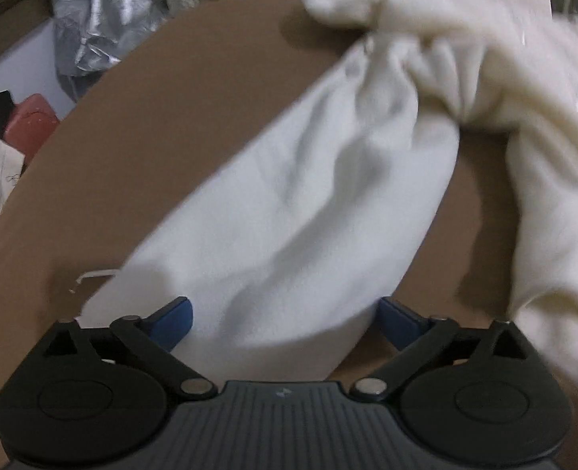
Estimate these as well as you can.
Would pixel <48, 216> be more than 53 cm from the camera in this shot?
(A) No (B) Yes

A

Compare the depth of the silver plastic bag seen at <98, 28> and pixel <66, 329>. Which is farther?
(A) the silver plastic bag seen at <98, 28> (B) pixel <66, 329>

A

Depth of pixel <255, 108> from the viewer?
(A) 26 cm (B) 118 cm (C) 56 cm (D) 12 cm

A

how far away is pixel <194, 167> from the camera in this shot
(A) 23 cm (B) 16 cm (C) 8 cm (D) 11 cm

A

